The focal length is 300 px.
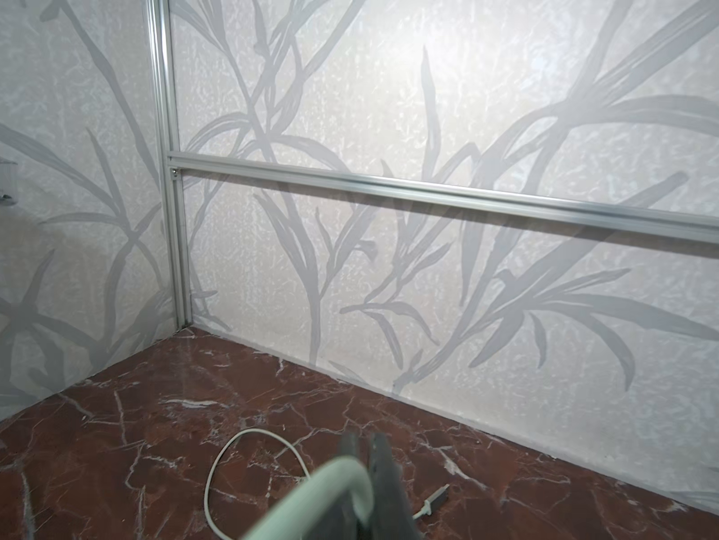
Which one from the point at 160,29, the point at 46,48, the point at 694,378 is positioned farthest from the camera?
the point at 160,29

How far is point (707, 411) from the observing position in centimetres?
45.9

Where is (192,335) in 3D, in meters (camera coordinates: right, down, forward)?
(-0.412, 0.151, 0.745)

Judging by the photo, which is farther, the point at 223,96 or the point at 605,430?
the point at 223,96

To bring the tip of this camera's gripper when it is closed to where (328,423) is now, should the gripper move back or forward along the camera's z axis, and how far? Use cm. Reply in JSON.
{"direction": "forward", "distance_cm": 44.2}

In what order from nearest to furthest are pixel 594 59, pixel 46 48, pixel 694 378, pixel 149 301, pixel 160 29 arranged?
pixel 594 59 → pixel 694 378 → pixel 46 48 → pixel 160 29 → pixel 149 301

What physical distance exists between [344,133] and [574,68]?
0.360 m

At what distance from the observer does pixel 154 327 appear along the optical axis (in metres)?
0.773

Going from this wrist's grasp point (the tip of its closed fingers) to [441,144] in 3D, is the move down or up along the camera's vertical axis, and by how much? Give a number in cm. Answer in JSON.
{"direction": "up", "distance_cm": 24.9}

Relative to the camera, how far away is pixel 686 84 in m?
0.392

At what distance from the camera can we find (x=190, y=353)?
683 millimetres

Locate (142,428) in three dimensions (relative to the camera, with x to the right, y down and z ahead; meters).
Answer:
(-0.352, 0.240, 0.490)

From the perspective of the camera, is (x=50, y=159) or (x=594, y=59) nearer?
(x=594, y=59)

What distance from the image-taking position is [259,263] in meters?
0.713

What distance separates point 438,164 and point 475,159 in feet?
0.194

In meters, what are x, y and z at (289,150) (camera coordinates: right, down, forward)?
(-0.144, -0.227, 0.620)

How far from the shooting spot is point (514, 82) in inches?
18.00

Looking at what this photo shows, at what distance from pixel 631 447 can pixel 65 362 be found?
105.8 centimetres

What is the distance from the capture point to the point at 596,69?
1.379 feet

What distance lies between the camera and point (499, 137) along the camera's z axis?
481mm

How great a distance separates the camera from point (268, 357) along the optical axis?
69.2 centimetres

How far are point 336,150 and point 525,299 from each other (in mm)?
425

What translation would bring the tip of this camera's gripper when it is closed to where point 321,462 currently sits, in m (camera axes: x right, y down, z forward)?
(-0.057, 0.225, 0.370)

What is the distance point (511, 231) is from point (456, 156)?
0.485ft

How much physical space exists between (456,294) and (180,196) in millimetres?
678

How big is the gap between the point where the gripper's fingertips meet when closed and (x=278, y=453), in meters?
0.452

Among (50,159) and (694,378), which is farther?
(50,159)
